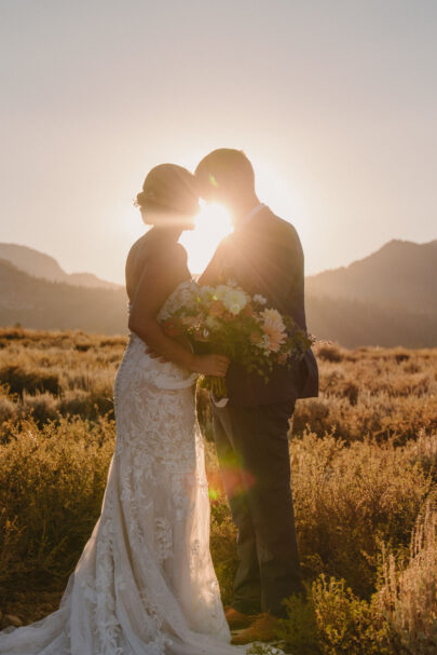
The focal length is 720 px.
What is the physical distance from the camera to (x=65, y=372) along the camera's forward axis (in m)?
14.4

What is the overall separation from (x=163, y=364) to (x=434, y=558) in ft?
5.68

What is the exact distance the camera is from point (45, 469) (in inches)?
224

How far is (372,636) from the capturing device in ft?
9.97

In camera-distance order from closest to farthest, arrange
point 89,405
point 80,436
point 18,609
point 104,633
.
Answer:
point 104,633 → point 18,609 → point 80,436 → point 89,405

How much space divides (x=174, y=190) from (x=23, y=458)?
9.35ft

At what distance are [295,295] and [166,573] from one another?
1755mm

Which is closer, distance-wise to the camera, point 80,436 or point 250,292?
point 250,292

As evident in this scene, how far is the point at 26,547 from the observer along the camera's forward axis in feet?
16.7

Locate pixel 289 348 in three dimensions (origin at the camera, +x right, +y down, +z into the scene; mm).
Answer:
(392, 114, 3968)

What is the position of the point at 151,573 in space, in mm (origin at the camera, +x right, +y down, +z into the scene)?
(-363, 1336, 3887)

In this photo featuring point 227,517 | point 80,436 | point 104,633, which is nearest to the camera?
point 104,633

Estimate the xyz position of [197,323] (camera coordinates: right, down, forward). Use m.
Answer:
(-0.11, -0.02, 3.79)

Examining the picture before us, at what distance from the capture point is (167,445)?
402 centimetres

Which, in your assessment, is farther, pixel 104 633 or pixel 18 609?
pixel 18 609

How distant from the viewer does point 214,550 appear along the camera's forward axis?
5317mm

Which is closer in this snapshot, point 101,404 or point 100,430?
point 100,430

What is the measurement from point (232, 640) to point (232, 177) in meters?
2.63

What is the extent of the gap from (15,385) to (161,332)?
34.2ft

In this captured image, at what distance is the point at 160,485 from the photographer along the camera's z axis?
401 cm

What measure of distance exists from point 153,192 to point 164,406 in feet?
3.87

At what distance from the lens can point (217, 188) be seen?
13.7 feet

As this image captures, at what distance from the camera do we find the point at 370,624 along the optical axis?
314 cm
